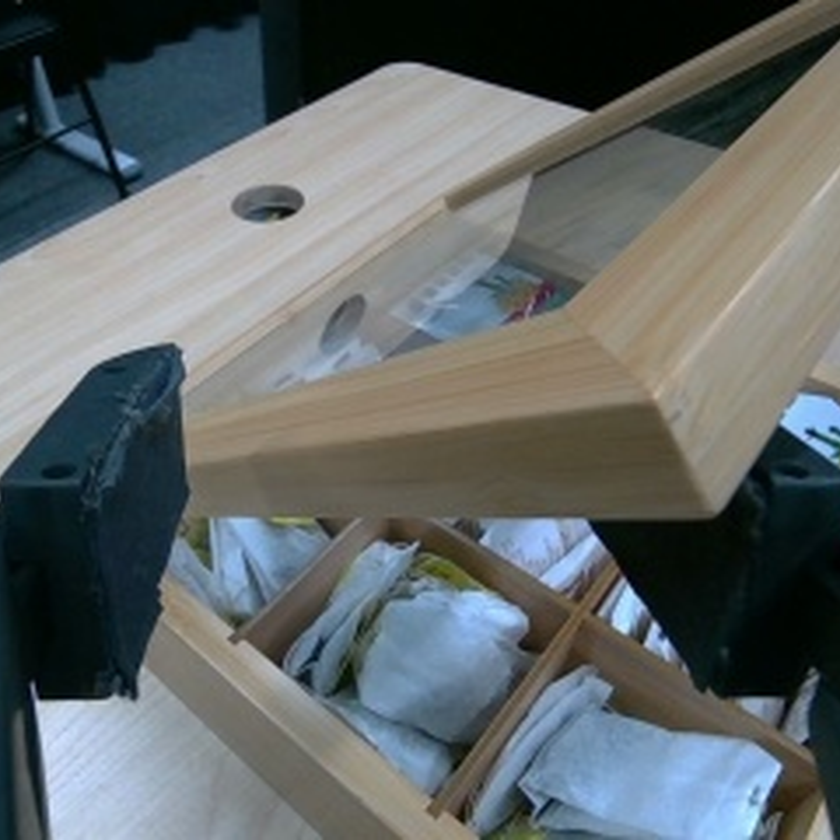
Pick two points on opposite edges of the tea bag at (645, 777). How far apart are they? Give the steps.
True size ≈ 5.4 cm
Opposite edges: (535, 764), (768, 792)
Size in the image = √((768 − 535)² + (792 − 764)²) = 235 px
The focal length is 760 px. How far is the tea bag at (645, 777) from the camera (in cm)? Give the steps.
Depth = focal length × true size ÷ size in the image = 760 × 5.4 ÷ 235 = 17.5 cm
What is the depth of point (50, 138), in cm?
191.4
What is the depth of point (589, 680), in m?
0.216
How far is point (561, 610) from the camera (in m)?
0.215
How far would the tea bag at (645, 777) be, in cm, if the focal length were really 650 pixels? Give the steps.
Depth = focal length × true size ÷ size in the image = 650 × 5.4 ÷ 235 = 14.9 cm
